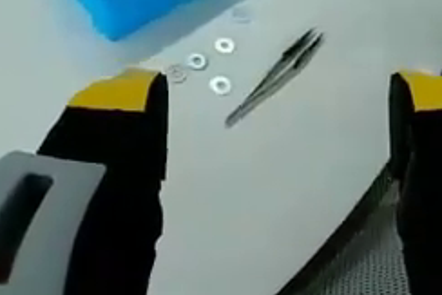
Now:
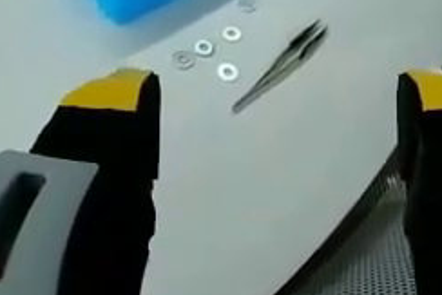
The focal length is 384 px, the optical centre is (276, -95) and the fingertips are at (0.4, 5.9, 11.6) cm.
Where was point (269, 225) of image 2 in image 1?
[266, 234]
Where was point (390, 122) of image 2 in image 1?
[383, 127]
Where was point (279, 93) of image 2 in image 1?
[273, 104]
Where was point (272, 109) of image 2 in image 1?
[266, 121]
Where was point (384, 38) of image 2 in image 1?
[379, 46]
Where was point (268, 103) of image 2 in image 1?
[261, 115]
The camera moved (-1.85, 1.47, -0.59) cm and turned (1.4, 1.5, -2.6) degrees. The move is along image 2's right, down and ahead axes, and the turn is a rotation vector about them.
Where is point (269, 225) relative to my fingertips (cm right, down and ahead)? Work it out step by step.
In image 1: (266, 234)
Lens distortion: too large to triangulate
Estimated depth ~ 16.4 cm
Right of the camera ~ -0.4 cm
Down from the camera ~ 18.5 cm
Offset = (right, down, depth) - fingertips = (-0.4, 18.5, 16.4) - (0.4, 5.9, 11.6) = (-0.8, 12.6, 4.8) cm
If I closed now, would that point be between the fingertips? no
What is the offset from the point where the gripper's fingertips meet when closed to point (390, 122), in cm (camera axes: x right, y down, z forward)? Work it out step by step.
In image 1: (383, 127)
Lens distortion: large, but it has little effect on this depth
Corrected for the turn = (383, 127) rotated by (-1.4, -1.5, 2.6) degrees = (363, 143)
Shift in x = 363 - 390 = -27 px
Pixels from centre = 363 - 276 = 87 px
Depth = (focal length * move right - pixels from centre * move ahead) / shift = (384 * (-1.85) - 87 * (-0.59)) / (-27) = (-710.4 - (-51.33)) / (-27) = -659.07 / (-27) = 24.4 cm
Right of the camera ~ 8.5 cm
Down from the camera ~ 16.2 cm
Offset = (right, down, depth) - fingertips = (8.5, 16.2, 24.4) - (0.4, 5.9, 11.6) = (8.1, 10.3, 12.8) cm
If I closed now, would that point be between the fingertips? no
